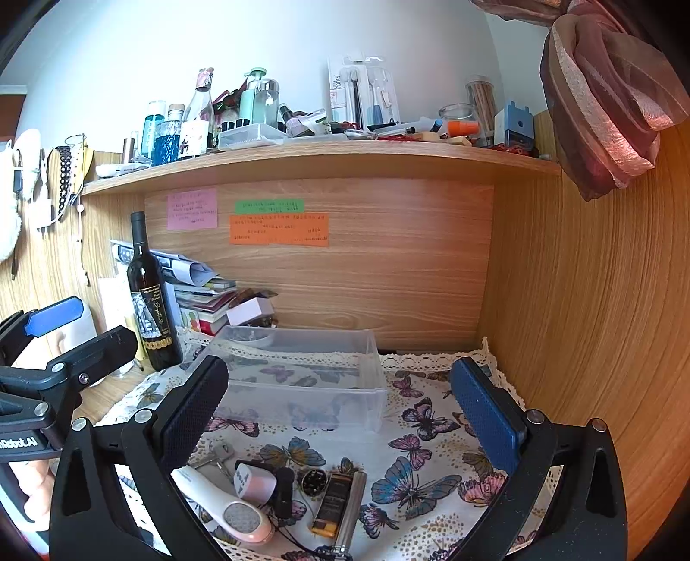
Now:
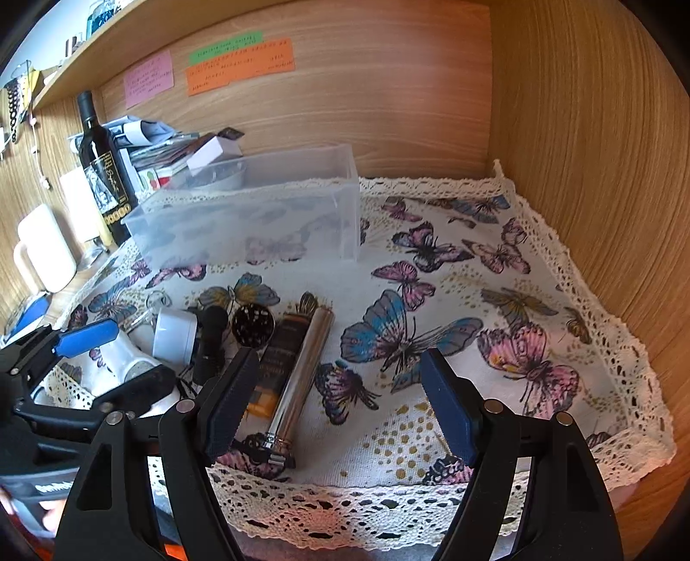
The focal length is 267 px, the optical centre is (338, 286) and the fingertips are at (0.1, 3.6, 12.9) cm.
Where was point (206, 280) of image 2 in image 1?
[261, 437]
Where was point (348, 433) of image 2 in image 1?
[382, 542]
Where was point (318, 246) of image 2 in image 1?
[348, 418]
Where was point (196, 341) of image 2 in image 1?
[275, 491]
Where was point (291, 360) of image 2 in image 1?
[343, 504]
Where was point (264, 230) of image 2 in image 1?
[301, 397]
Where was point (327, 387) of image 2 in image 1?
[365, 518]
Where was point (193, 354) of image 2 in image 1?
[272, 498]
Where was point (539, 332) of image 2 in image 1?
[500, 477]
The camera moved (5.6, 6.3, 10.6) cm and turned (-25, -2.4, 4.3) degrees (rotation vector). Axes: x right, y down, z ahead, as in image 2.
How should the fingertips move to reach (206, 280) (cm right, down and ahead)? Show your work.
In image 1: (261, 437)
Lens distortion: noticeable, but triangulation still works here
With the camera's turn undone = (261, 437) rotated by (25, 2.4, -4.3) degrees = (288, 310)
Disparity in x = 288 - 206 = 82 px
Pixels from centre = 288 - 338 = -50 px
Depth = (focal length × move right - pixels from centre × move ahead) / disparity = (267 × 5.6 - (-50) × 10.6) / 82 = (1495.2 - (-530)) / 82 = 2025.2 / 82 = 24.7 cm
Right of the camera ≈ -13.4 cm
Down from the camera ≈ -0.6 cm
Offset = (right, down, depth) - fingertips = (-13.4, -0.6, 24.7) - (0.1, 3.6, 12.9) = (-13.5, -4.2, 11.8) cm
Between the fingers? no
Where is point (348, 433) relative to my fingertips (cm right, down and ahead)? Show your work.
In image 1: (382, 542)
Lens distortion: too large to triangulate
Depth ≈ 12.5 cm
Right of the camera ≈ 0.5 cm
Down from the camera ≈ 7.7 cm
Offset = (right, down, depth) - fingertips = (0.5, 7.7, 12.5) - (0.1, 3.6, 12.9) = (0.4, 4.1, -0.4) cm
Between the fingers? no
